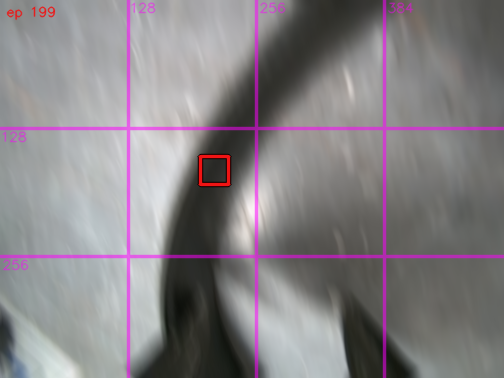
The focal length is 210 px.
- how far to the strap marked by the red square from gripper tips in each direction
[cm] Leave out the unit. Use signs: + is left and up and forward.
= (+2.9, +5.3, +2.4)
